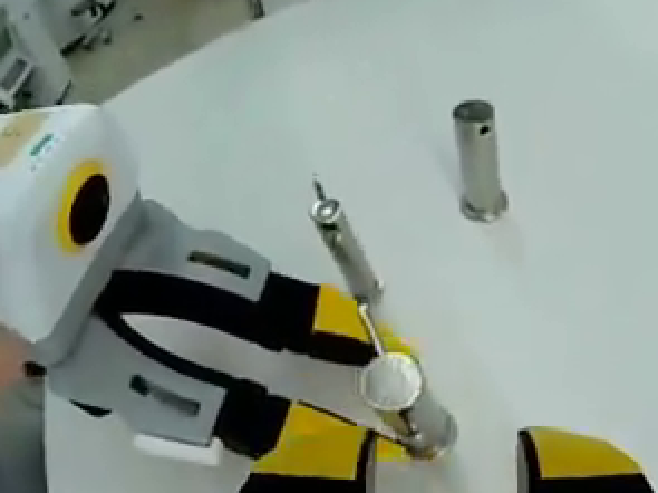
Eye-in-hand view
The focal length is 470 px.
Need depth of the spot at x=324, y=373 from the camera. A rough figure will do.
22 centimeters

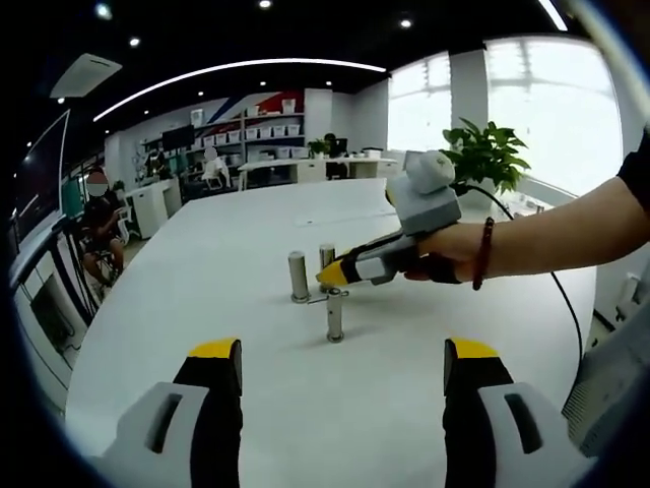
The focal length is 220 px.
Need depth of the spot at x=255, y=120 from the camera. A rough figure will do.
416 centimeters

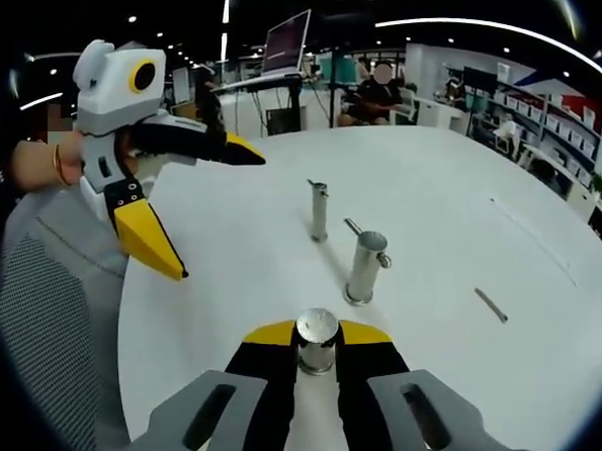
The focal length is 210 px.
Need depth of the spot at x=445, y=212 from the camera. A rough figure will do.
26 centimeters

